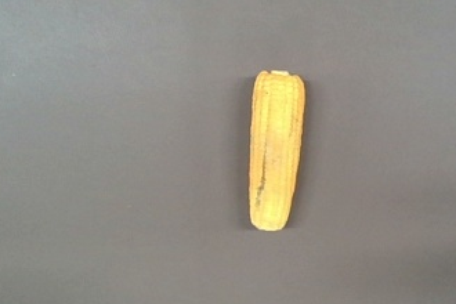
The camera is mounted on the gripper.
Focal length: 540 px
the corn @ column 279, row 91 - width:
5 cm
